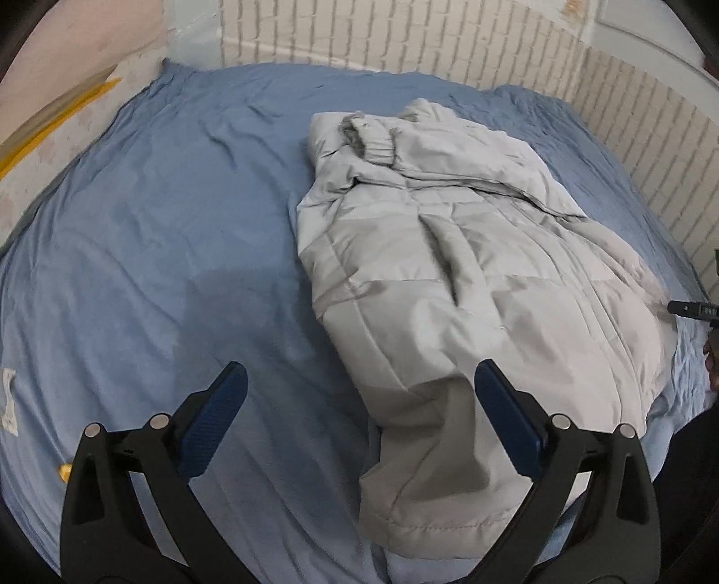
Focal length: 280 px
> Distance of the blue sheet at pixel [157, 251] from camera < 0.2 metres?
No
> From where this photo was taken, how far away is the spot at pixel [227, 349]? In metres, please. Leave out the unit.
0.250
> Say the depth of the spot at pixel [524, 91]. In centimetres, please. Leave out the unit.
86.6
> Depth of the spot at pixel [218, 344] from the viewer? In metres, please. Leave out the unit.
0.251
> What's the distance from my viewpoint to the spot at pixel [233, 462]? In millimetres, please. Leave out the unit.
191
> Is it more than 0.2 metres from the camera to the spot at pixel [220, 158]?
Yes
